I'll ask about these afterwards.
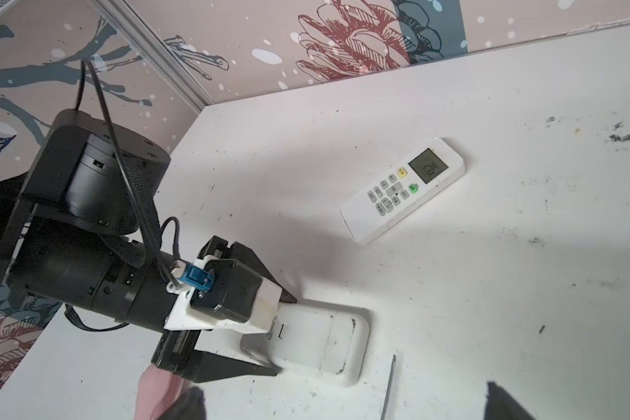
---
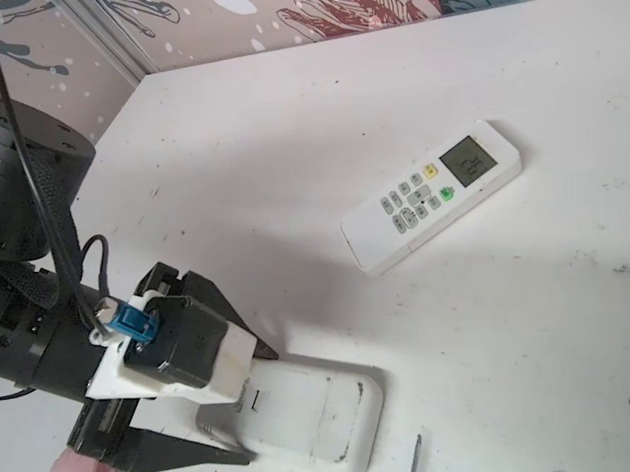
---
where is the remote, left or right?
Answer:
right
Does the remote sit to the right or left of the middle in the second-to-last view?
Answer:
right
